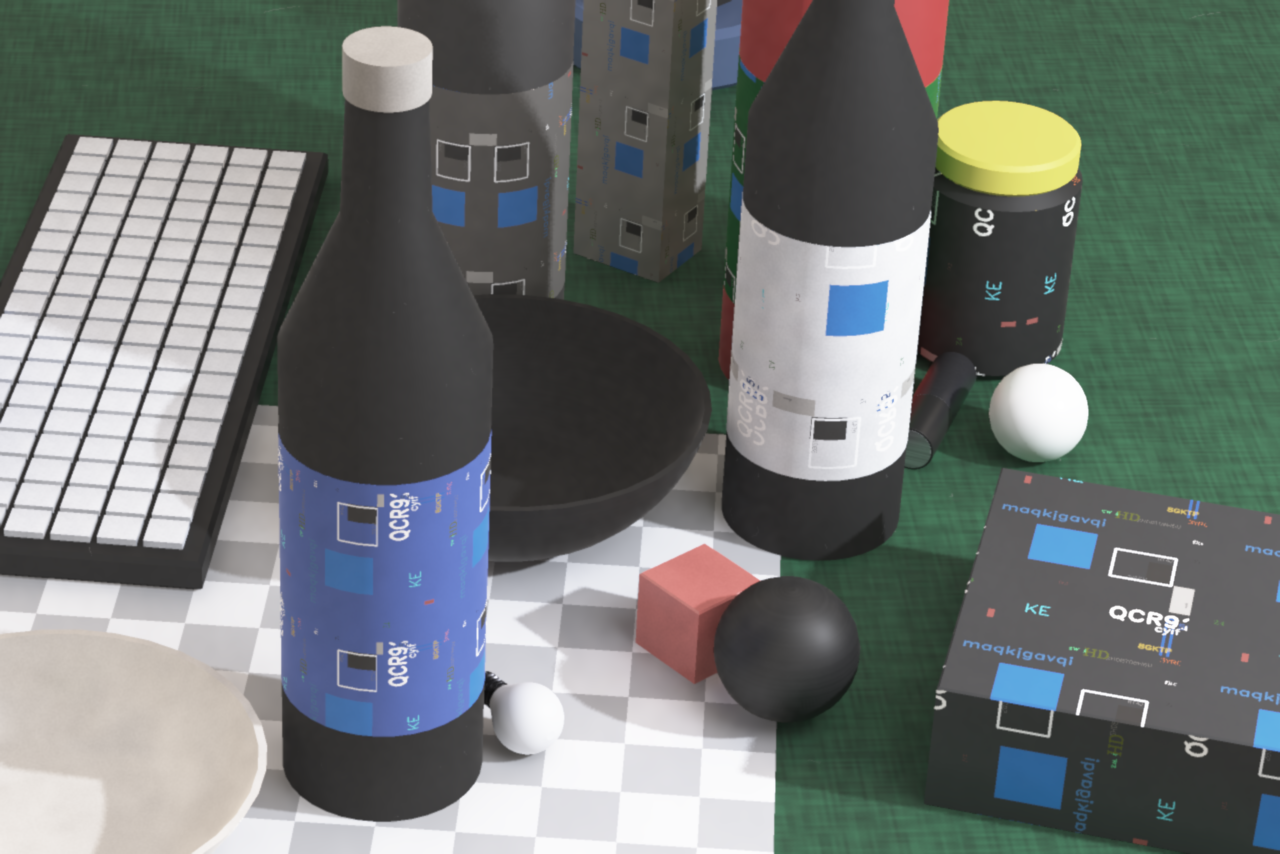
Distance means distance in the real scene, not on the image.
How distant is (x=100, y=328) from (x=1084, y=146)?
53.0 cm

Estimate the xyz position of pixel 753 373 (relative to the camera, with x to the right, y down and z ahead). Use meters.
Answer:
(0.046, -0.022, 1.420)

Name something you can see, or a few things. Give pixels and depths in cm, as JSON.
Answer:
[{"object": "cube", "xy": [687, 608], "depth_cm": 136.1}, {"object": "jar", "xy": [1000, 236], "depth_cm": 153.6}]

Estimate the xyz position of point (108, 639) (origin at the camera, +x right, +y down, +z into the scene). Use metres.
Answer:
(-0.201, 0.080, 1.319)

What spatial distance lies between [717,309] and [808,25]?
0.953 ft

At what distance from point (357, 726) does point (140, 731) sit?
0.309ft

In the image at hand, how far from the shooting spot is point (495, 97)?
147.2 centimetres

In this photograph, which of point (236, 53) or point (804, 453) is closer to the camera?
point (804, 453)

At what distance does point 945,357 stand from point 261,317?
0.31 metres

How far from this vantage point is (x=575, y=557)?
1.45 m

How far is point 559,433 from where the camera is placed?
1.51 metres

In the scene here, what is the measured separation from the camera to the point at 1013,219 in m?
1.53

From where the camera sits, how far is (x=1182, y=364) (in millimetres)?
1602

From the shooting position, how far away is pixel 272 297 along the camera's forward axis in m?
1.59

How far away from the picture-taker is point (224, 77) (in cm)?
180.2

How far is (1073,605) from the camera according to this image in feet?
4.39

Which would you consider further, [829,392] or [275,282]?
[275,282]

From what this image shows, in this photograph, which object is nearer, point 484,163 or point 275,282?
point 484,163
